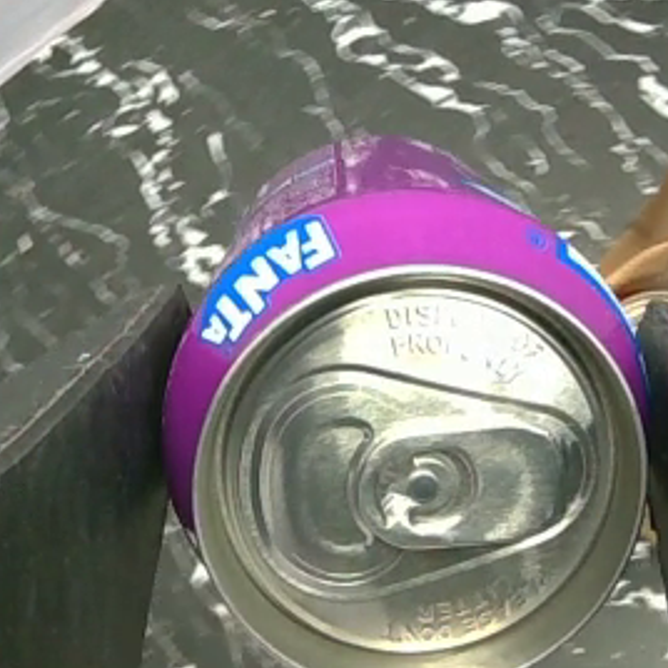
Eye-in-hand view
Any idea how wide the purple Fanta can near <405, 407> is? About 0.060 m, judging by the image.
